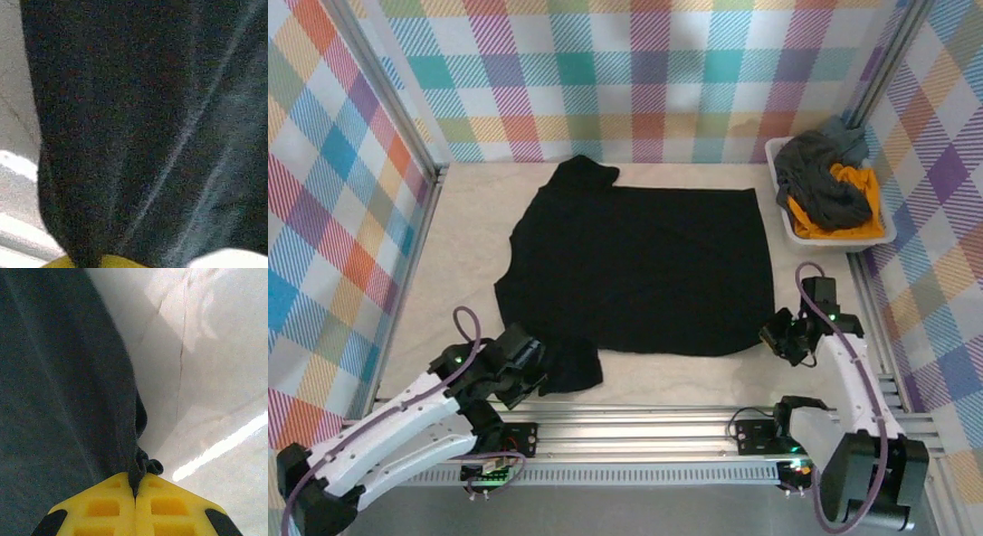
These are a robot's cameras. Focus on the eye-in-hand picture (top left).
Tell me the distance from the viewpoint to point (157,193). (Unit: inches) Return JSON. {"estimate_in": 6.3}
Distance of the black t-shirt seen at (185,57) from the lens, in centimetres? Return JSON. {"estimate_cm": 14.2}
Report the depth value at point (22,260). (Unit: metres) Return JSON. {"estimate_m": 0.163}
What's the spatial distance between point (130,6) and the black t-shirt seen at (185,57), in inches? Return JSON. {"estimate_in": 1.0}
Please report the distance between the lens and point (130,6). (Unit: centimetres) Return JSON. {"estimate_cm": 13.0}
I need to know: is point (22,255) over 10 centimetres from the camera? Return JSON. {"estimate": true}
